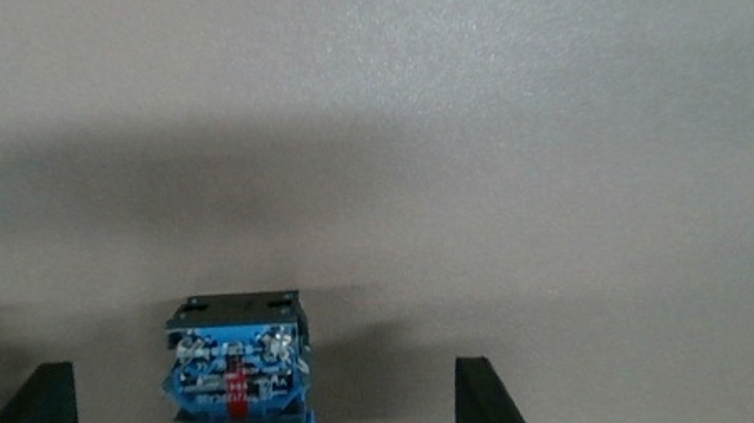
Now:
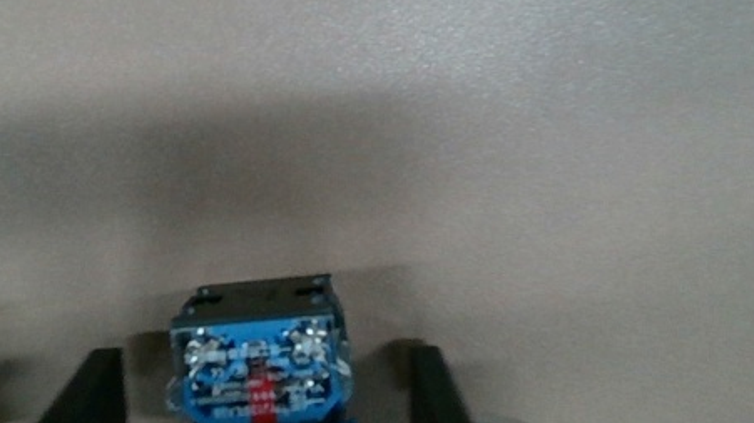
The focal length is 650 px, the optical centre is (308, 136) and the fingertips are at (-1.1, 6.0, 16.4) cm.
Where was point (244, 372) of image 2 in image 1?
[224, 367]
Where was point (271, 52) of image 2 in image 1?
[268, 84]
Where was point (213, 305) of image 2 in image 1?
[200, 312]
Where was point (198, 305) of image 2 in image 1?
[188, 311]
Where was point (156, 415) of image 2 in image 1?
[153, 396]
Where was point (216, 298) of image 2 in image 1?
[203, 306]
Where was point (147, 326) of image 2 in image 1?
[146, 325]
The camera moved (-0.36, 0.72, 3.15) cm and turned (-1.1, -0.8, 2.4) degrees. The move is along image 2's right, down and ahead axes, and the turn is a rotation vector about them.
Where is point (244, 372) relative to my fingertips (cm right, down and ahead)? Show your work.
Same point in image 1: (224, 367)
Lens distortion: small
Corrected for the turn = (224, 367) rotated by (1.1, 0.8, -2.4) degrees = (243, 356)
Disparity in y = 356 − 372 = -16 px
Pixels from centre = 356 − 136 = 220 px
Depth = (focal length × move down − pixels from centre × move ahead) / disparity = (650 × 0.72 − 220 × 3.15) / (-16) = (468 − 693) / (-16) = -225 / (-16) = 14.1 cm
Right of the camera = (x − centre x) × depth / focal length = (244 − 308) × 14.1 / 650 = -1.4 cm
Down from the camera = (y − centre y) × depth / focal length = (372 − 136) × 14.1 / 650 = 5.1 cm
Offset = (right, down, depth) − fingertips = (-1.4, 5.1, 14.1) − (-1.1, 6.0, 16.4) = (-0.3, -0.9, -2.3) cm
Would closing now pinch that exact spot? maybe
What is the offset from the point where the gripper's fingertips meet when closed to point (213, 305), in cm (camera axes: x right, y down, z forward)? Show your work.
Same point in image 1: (200, 312)
Lens distortion: small
Corrected for the turn = (200, 312) rotated by (1.1, 0.8, -2.4) degrees = (217, 302)
Disparity in x = 217 − 213 = 4 px, too small to triangulate
Estimated depth ≈ 14.5 cm
Right of the camera = (x − centre x) × depth / focal length = (213 − 308) × 14.5 / 650 = -2.1 cm
Down from the camera = (y − centre y) × depth / focal length = (305 − 136) × 14.5 / 650 = 3.8 cm
Offset = (right, down, depth) − fingertips = (-2.1, 3.8, 14.5) − (-1.1, 6.0, 16.4) = (-1.0, -2.2, -1.9) cm
Would closing now pinch that exact spot? no
